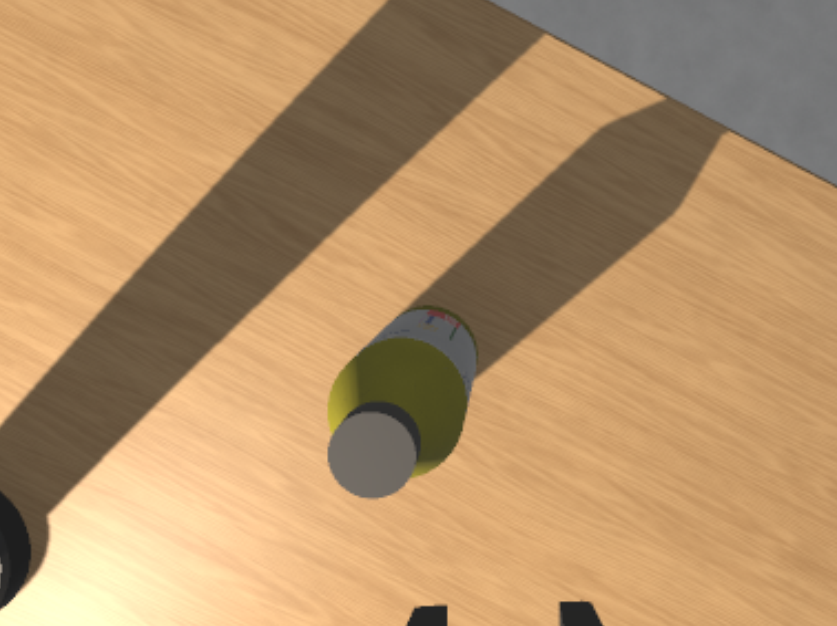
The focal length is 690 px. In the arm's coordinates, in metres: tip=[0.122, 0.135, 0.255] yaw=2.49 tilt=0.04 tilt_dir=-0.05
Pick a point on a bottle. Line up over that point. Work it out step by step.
Bottle: pixel (401, 401)
Where the gripper would land: (509, 329)
Error right in the image ≈ -0.038 m
Error up in the image ≈ -0.001 m
Image right, in the arm's axes = (cos(yaw), sin(yaw)) = (cos(2.49), sin(2.49)) = (-0.795, 0.606)
Image up, in the arm's axes = (-sin(yaw), cos(yaw)) = (-0.606, -0.795)
Move = error right × image right + error up × image up = -0.038 × (-0.795, 0.606) + (-0.001) × (-0.606, -0.795) = (0.031, -0.022) m
New position = tip + move = (0.122, 0.135) + (0.031, -0.022) = (0.153, 0.113) m
Distance to move = √(0.031² + (-0.022)²) = 0.038 m
Lined up to begin with (within 0.02 m)? 0.038 ≥ 0.02, so no
